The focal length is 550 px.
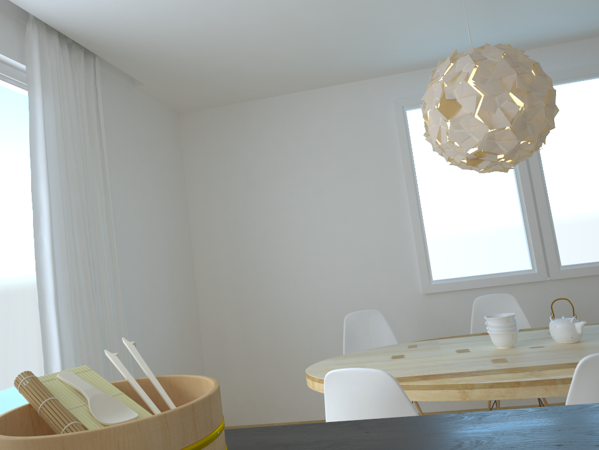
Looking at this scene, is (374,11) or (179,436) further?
(374,11)

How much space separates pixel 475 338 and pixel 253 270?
2.07 meters

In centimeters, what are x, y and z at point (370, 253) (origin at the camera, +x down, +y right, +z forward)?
(23, 58, 452)

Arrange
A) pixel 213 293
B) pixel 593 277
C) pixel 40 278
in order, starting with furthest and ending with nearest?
pixel 213 293, pixel 593 277, pixel 40 278

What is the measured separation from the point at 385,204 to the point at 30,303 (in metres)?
2.73

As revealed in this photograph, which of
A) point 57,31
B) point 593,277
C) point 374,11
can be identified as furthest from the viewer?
point 593,277

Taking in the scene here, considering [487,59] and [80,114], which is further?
[80,114]

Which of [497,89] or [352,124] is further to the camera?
[352,124]

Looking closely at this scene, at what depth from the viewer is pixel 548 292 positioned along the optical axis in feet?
14.0

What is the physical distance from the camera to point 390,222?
177 inches

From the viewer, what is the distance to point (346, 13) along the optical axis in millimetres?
3233

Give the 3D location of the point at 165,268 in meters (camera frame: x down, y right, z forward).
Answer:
(0.33, -1.02, 4.22)

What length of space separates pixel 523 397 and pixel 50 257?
223 cm

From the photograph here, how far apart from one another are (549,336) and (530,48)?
2.46m

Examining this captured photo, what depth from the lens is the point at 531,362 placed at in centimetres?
243

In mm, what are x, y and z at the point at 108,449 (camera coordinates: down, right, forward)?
(307, -262, 776)

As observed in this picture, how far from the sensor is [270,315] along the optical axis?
465cm

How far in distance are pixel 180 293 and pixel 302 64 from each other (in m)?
2.03

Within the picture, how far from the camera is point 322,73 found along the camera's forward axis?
428cm

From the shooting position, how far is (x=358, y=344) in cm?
364

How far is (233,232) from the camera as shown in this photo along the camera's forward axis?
474cm

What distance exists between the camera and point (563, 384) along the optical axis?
6.96 feet

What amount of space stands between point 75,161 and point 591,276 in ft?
12.2
